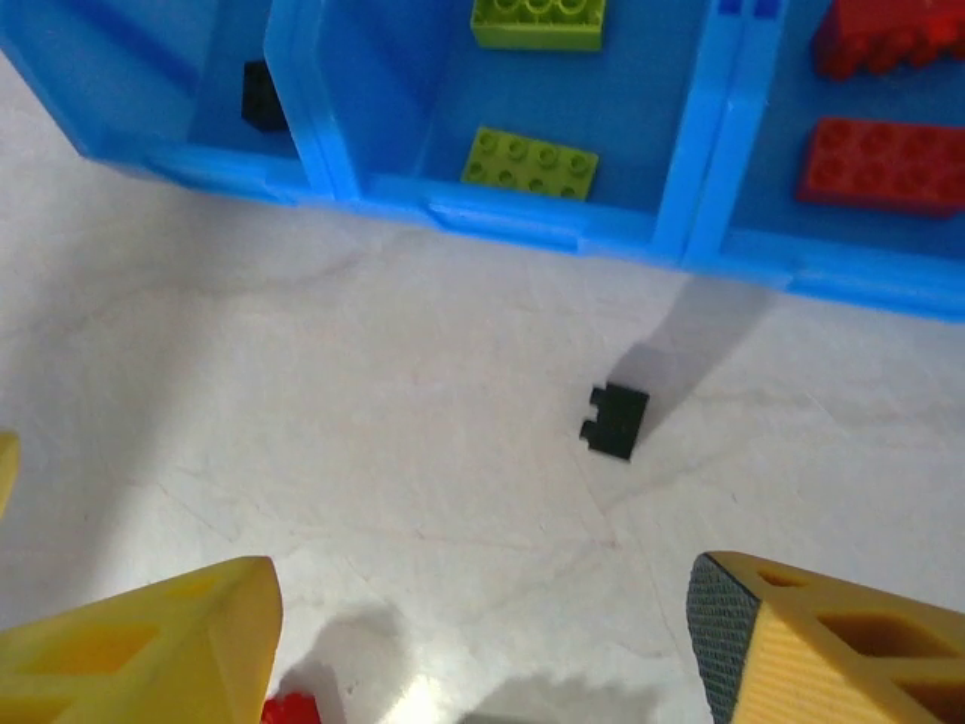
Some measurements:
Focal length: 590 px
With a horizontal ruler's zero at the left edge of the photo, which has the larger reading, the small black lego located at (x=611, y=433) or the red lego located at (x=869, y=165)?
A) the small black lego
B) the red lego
B) the red lego
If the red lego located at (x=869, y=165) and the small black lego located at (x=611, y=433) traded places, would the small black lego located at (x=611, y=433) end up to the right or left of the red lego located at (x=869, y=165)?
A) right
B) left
A) right
